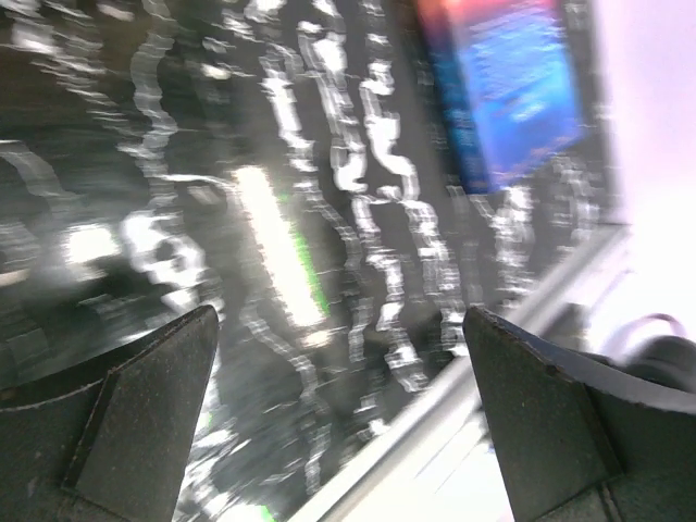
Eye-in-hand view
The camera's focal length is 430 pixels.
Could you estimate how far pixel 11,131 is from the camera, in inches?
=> 6.6in
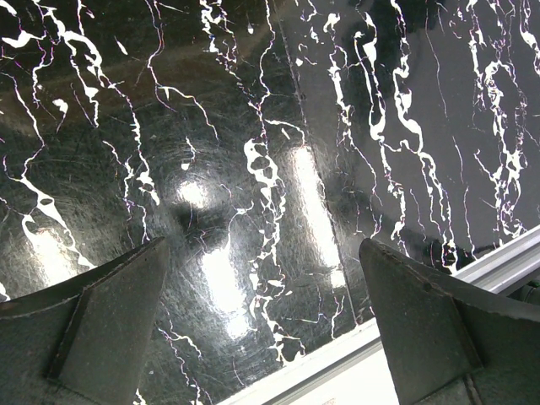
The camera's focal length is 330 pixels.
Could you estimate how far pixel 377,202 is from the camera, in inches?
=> 12.9in
